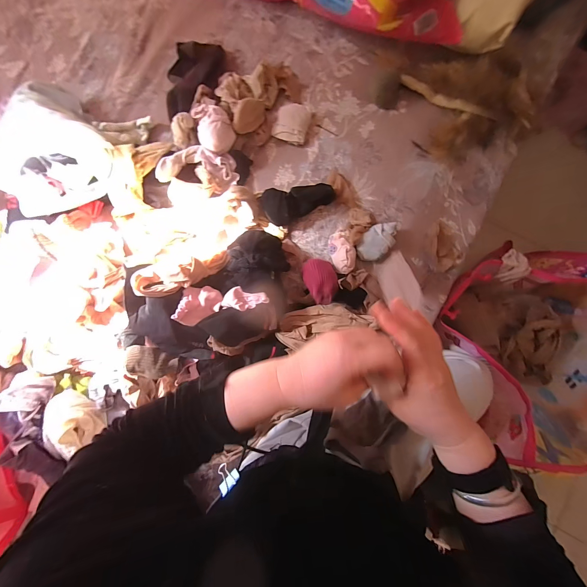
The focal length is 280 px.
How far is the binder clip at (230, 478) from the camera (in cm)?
40.5
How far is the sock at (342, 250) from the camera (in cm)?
53.4
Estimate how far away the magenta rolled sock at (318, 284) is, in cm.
49.8
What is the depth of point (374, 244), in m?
0.512
